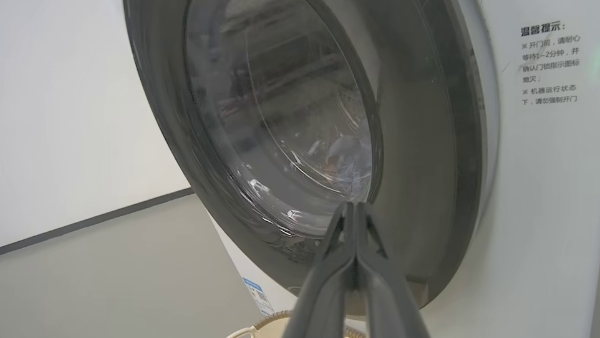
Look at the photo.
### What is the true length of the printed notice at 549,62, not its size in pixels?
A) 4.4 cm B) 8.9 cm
A) 4.4 cm

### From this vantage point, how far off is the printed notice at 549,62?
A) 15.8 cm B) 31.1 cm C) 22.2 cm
A) 15.8 cm

